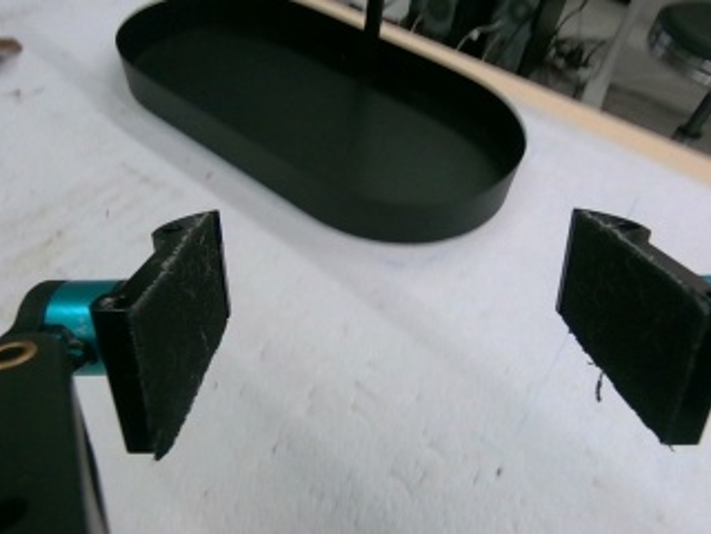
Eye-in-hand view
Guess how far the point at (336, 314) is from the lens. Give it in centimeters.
22.7 cm.
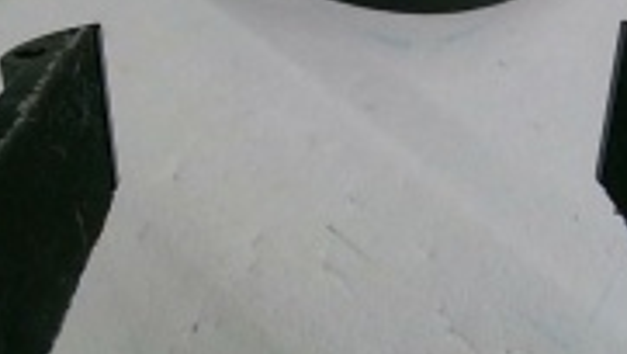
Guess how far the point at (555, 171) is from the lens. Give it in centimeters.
21.5 cm.
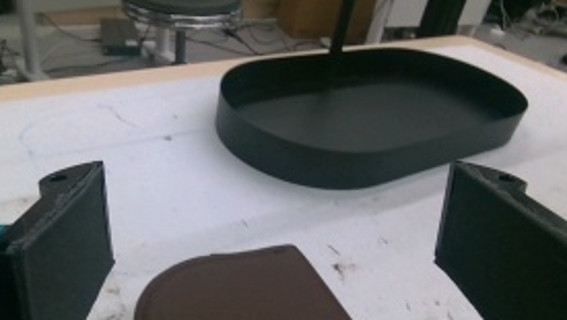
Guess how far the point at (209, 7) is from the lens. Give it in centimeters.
108.3 cm.
